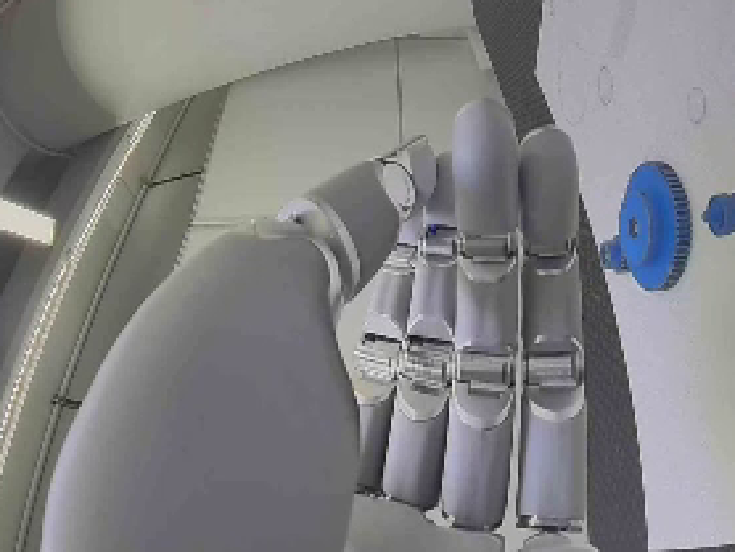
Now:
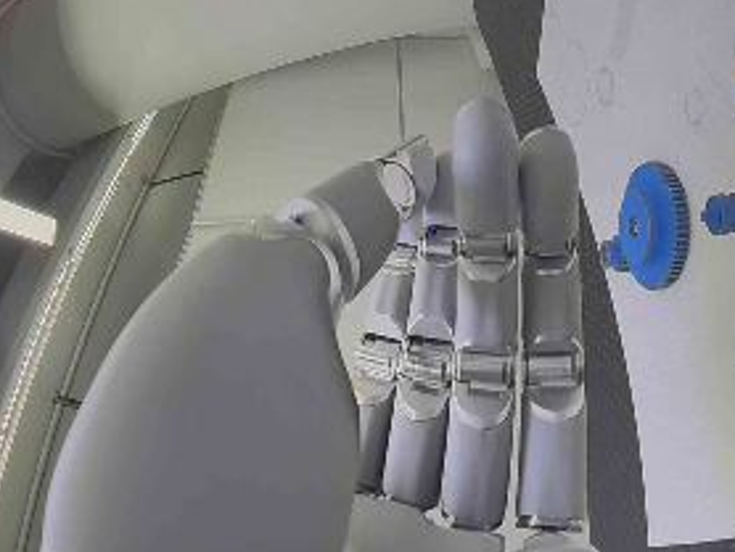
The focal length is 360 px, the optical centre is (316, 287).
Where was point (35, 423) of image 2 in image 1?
[34, 420]
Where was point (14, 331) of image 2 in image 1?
[13, 331]
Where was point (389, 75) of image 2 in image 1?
[389, 75]
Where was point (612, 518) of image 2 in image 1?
[611, 521]
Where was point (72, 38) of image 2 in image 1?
[71, 38]
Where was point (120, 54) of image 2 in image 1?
[118, 54]
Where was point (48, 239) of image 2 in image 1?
[48, 238]
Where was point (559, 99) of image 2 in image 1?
[558, 98]
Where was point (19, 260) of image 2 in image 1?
[18, 259]
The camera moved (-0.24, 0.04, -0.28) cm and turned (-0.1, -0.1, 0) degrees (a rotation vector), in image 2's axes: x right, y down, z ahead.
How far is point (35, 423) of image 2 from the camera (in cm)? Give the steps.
Match in image 1: (34, 420)
Lens distortion: too large to triangulate
Depth by eye ≈ 129.9 cm
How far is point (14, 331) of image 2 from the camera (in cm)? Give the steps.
Match in image 1: (13, 331)
Lens distortion: too large to triangulate
Depth by eye ≈ 123.5 cm
